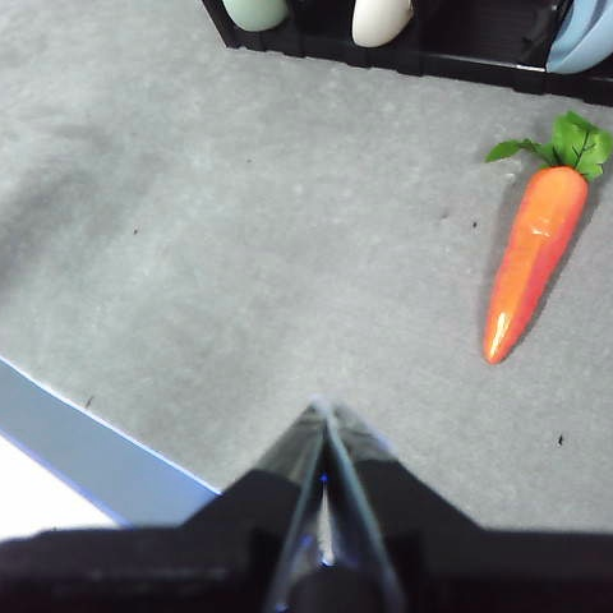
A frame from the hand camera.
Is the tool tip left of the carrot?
Yep.

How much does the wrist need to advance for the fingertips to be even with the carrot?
0.263 meters.

